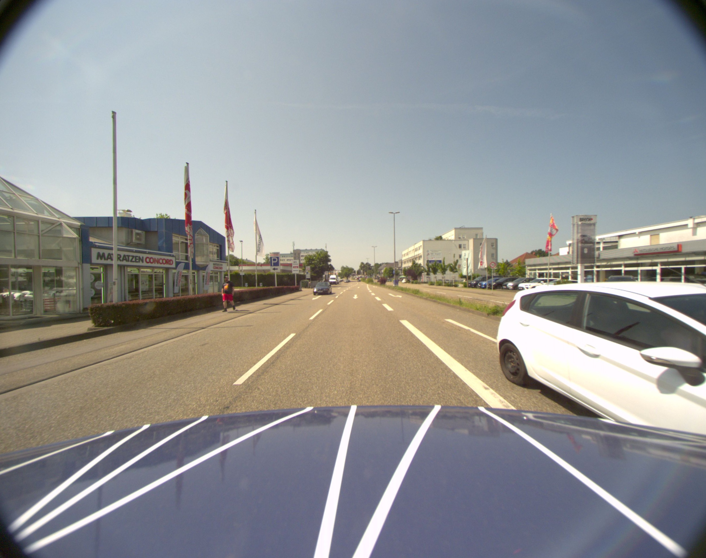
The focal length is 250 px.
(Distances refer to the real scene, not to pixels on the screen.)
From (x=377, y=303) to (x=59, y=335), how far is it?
546 inches

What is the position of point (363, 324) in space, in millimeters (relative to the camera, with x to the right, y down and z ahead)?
(339, 1561, 9094)

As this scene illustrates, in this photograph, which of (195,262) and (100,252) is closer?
(100,252)

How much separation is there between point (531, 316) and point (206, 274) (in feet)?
90.1

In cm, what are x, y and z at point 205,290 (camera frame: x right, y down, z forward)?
(-1549, 95, 2582)

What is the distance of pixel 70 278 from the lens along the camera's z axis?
42.7 ft

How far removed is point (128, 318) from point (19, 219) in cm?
823

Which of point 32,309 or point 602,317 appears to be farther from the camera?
point 32,309

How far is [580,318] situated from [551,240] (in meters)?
23.8

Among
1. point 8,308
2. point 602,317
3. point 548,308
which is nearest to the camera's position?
point 602,317

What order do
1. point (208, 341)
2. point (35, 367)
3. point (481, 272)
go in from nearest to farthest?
point (35, 367) < point (208, 341) < point (481, 272)

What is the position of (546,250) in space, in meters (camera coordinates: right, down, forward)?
(16.86, -2.73, 21.76)

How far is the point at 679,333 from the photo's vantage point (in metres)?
2.38

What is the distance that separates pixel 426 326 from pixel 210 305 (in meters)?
11.0

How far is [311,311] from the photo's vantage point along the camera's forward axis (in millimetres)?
13099

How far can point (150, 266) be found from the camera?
1757 centimetres

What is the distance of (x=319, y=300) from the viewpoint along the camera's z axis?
67.0 ft

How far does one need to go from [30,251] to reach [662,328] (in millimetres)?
22617

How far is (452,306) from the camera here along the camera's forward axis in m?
12.5

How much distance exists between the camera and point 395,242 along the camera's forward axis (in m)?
32.8

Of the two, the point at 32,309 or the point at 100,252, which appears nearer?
the point at 32,309

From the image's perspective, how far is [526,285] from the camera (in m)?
25.7

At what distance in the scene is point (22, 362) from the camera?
529 centimetres
